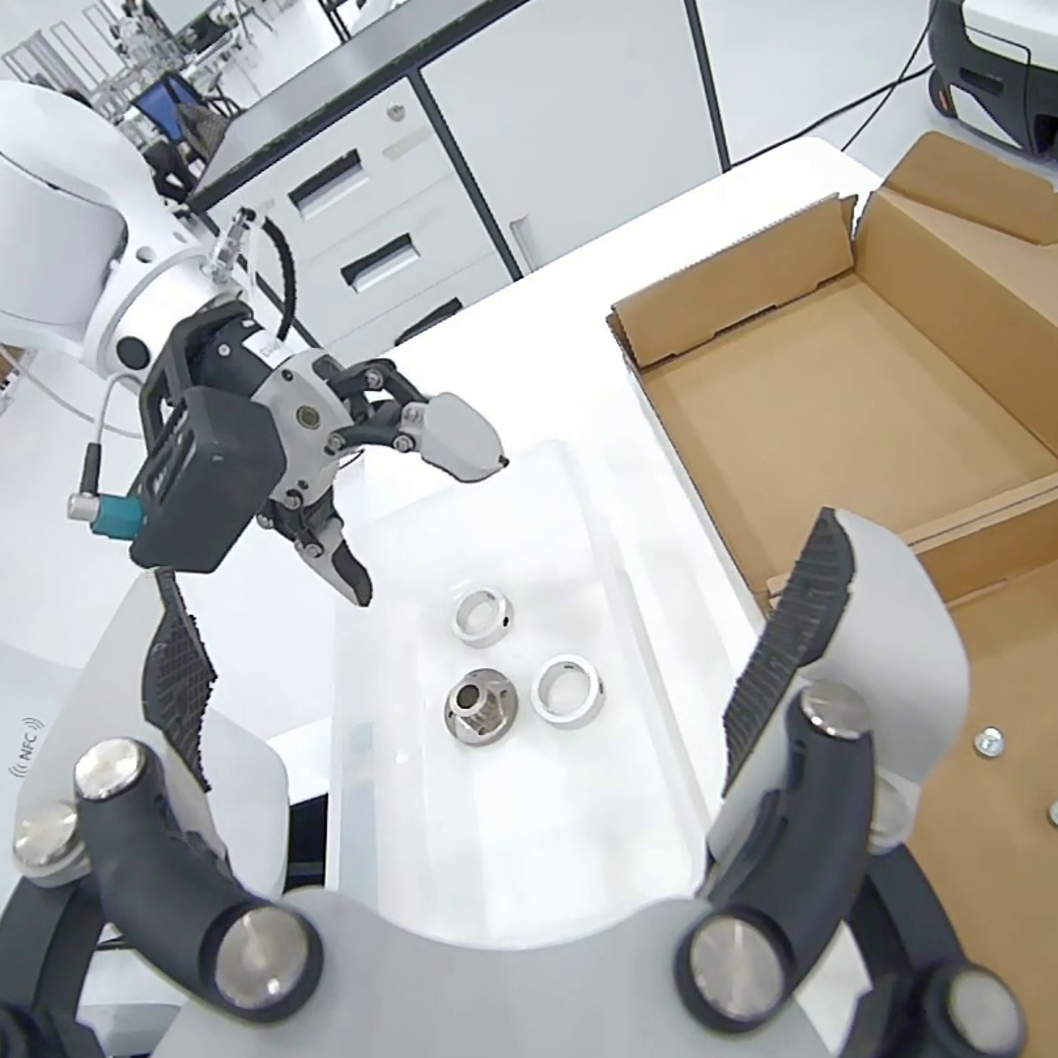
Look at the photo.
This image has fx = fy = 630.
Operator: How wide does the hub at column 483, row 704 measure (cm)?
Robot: Around 5.5cm, I'd say.
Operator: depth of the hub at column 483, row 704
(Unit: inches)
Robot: Looks like 17.1in.
